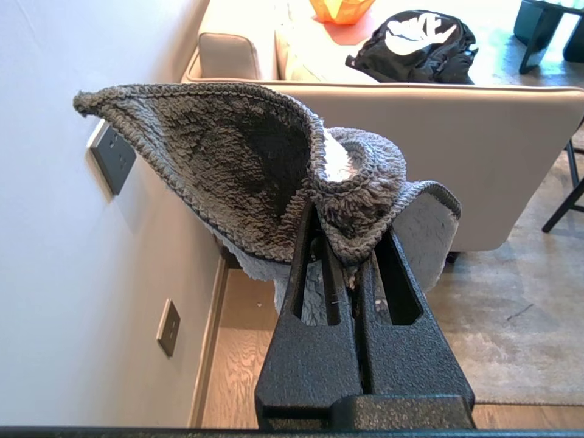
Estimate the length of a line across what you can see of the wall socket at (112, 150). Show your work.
Real size ≈ 8.2 cm
Edges: (99, 124), (126, 178)
Size in the image = √((126 - 99)² + (178 - 124)²) = 60 px
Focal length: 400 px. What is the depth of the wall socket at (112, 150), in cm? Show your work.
Depth = focal length × real size / size in the image = 400 × 8.2 / 60 = 54.7 cm
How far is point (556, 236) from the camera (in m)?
1.40
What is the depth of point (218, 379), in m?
1.06
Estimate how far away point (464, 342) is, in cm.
114.1
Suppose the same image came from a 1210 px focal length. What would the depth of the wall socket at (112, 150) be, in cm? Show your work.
Depth = focal length × real size / size in the image = 1210 × 8.2 / 60 = 165.4 cm
